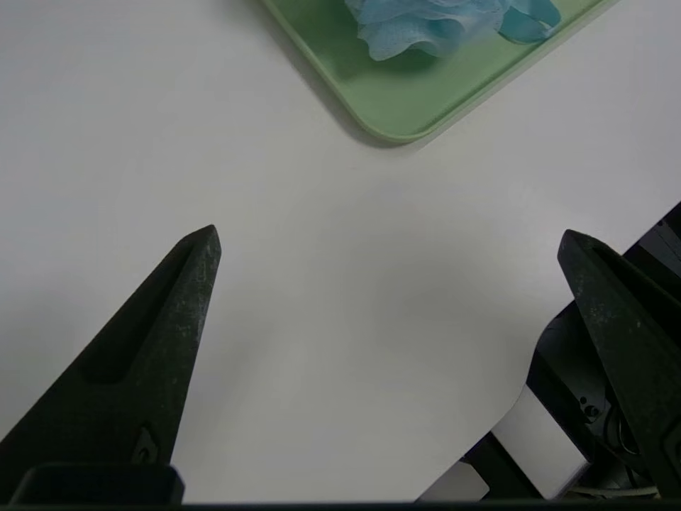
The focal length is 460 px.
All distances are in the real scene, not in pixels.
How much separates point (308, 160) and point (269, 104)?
0.043m

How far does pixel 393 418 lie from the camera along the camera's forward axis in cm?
26.9

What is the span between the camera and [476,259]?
0.945 feet

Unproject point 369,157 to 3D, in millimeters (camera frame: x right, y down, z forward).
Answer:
(19, -62, 290)

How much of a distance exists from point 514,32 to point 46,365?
35.7cm

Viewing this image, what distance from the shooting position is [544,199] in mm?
299

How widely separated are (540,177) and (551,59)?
0.087 m

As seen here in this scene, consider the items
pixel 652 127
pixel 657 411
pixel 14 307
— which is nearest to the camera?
pixel 657 411

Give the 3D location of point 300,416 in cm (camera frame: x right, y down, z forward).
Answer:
(-2.3, 9.3, 26.3)

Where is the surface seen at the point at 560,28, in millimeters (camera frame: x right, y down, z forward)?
(156, -161, 317)

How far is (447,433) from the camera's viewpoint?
0.271 metres

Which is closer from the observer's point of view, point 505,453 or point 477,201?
point 477,201

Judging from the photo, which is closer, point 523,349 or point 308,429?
point 308,429

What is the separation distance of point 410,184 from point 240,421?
0.175 meters

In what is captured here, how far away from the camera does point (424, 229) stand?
287mm

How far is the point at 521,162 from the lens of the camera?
0.987 ft

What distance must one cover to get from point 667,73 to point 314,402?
0.340 meters

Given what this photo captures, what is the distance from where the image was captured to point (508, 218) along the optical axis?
294mm

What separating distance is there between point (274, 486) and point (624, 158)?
31.1 cm

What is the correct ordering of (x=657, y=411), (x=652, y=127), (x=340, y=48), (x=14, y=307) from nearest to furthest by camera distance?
(x=657, y=411) → (x=14, y=307) → (x=340, y=48) → (x=652, y=127)

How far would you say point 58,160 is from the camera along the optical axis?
10.58 inches

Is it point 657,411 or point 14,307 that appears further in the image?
point 14,307

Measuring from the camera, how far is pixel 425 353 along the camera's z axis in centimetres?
27.6
